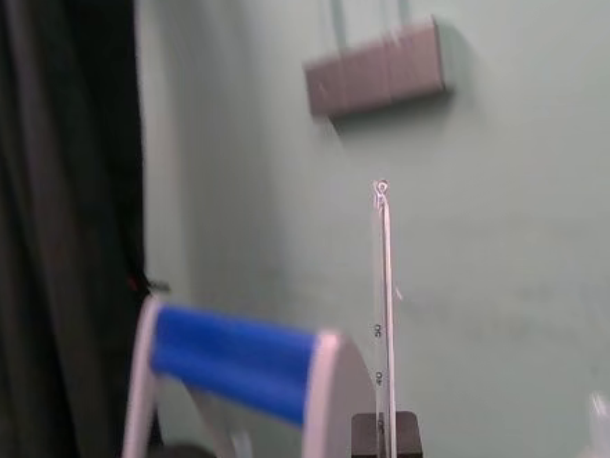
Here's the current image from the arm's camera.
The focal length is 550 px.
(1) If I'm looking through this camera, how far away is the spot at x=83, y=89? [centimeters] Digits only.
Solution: 97.6
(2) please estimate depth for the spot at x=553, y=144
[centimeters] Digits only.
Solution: 62.1
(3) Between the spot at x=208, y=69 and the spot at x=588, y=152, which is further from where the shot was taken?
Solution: spot at x=208, y=69
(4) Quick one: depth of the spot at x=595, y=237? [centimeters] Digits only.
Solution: 59.9
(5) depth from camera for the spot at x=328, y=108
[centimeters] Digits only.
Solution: 85.5
